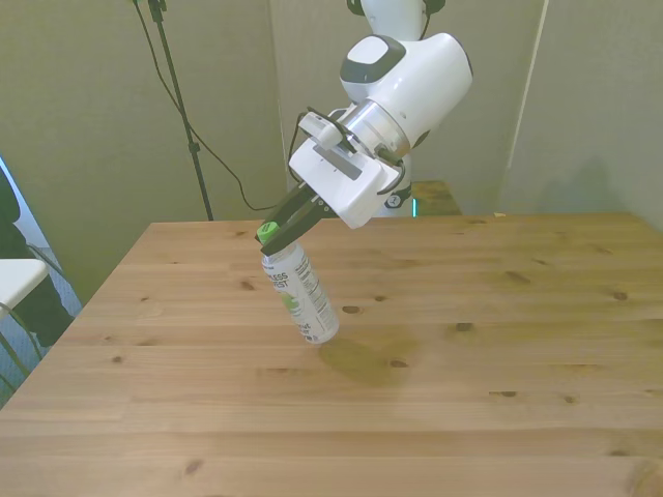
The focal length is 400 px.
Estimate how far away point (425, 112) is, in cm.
48.2
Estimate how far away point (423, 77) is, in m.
0.47
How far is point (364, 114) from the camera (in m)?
0.48
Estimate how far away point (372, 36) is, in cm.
53.4
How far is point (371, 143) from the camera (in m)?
0.48
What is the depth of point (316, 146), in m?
0.57
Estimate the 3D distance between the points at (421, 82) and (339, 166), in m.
0.14
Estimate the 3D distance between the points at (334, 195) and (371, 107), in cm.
11.8
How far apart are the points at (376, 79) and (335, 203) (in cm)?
17.6
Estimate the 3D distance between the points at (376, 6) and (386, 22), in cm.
2.9
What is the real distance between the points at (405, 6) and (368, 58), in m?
0.21
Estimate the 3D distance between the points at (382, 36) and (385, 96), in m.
0.10
